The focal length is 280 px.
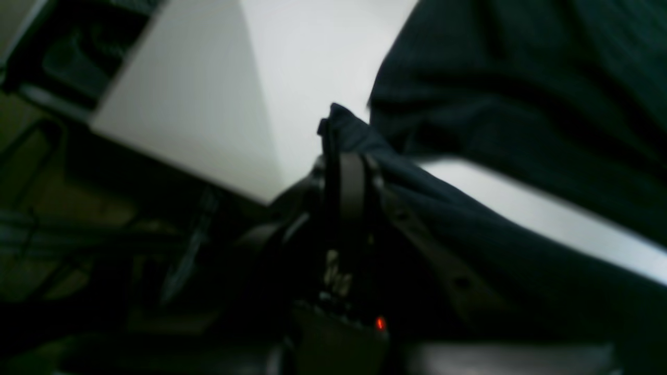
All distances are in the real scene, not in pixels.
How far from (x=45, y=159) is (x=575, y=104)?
1.54 metres

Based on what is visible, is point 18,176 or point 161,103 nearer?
point 161,103

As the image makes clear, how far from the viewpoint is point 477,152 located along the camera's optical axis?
207 millimetres

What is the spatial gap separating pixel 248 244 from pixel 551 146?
229 mm

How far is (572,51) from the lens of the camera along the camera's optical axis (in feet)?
0.73

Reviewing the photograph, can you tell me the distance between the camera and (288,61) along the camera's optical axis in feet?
0.75

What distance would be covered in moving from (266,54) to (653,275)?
32.3 centimetres

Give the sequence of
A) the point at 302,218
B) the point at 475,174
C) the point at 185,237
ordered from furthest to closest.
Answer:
the point at 185,237
the point at 475,174
the point at 302,218

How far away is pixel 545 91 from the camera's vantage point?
21.5 centimetres

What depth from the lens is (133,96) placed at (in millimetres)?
228

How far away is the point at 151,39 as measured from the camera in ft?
0.78

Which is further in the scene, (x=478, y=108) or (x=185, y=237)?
(x=185, y=237)

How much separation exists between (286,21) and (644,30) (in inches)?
11.66

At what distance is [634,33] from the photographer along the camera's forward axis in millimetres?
225

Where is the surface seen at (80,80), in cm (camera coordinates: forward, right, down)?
(68.7, -63.8, -27.0)

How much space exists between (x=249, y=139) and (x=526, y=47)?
230 millimetres

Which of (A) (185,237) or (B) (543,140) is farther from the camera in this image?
(A) (185,237)

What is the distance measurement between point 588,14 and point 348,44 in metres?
0.20

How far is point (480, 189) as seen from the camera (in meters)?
0.20

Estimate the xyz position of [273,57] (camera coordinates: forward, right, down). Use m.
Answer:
(0.230, -0.054, -0.108)

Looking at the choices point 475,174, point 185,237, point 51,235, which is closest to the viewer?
point 475,174

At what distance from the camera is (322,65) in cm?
22.7

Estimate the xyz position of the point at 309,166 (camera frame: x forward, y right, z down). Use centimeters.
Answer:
(20.9, -2.2, -1.7)
